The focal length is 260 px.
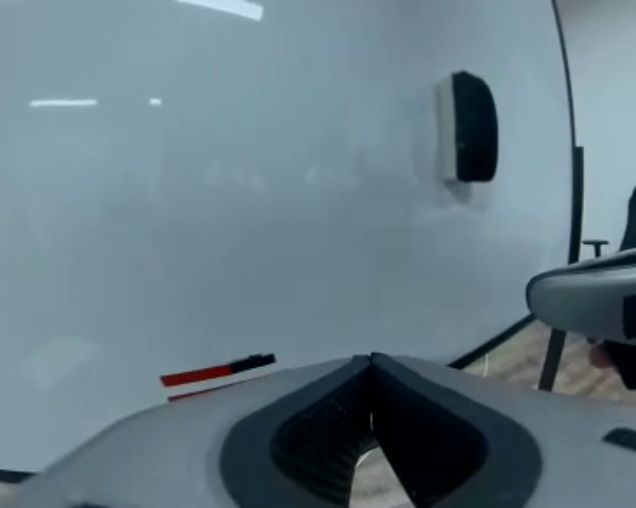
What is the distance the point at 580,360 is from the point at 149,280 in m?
1.99

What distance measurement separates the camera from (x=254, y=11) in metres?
0.16

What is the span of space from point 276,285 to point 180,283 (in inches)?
2.90

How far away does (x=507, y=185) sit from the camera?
0.976 ft

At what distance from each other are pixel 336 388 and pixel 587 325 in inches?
4.76

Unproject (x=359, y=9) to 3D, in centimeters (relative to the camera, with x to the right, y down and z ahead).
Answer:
(3.1, -22.6, 18.3)

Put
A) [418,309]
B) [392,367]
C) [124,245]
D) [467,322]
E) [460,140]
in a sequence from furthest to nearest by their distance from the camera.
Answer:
[467,322] > [418,309] > [460,140] > [124,245] > [392,367]

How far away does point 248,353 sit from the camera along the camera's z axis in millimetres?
221

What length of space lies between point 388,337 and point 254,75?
0.27 metres

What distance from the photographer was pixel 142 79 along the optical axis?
149 mm

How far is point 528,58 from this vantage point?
0.898 feet

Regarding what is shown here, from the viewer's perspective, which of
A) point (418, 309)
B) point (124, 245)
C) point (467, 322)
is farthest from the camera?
point (467, 322)

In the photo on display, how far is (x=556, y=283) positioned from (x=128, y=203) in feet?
0.87

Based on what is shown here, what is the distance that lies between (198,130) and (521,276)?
1.531 ft

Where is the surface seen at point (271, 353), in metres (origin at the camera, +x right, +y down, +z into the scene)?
(-0.041, 0.087, 0.228)

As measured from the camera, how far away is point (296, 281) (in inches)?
8.77

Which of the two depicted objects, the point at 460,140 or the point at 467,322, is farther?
the point at 467,322

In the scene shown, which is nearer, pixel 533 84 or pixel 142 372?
pixel 142 372

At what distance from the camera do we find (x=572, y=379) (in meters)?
1.00

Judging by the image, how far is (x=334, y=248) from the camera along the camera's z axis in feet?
0.75

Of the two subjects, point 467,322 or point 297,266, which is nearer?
point 297,266

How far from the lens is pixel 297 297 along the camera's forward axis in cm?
22.6

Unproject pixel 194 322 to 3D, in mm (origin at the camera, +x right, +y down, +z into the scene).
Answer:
(-97, 54, 201)
